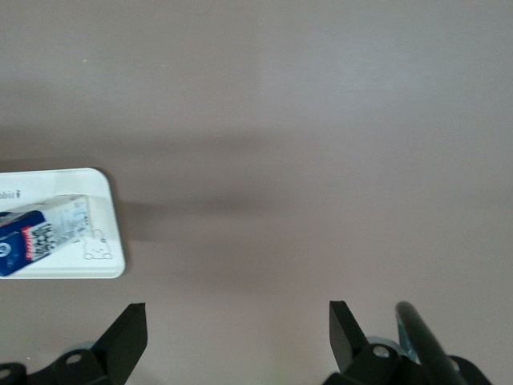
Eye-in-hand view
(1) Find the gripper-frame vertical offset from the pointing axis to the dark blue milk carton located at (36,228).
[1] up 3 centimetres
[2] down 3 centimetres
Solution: 2
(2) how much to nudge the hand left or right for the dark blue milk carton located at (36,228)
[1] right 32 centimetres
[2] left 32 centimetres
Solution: 2
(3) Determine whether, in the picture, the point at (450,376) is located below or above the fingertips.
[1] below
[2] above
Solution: 1
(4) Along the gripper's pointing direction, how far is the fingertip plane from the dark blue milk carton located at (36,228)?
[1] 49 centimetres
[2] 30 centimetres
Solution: 2
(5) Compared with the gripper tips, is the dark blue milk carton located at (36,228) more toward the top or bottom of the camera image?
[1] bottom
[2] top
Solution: 2
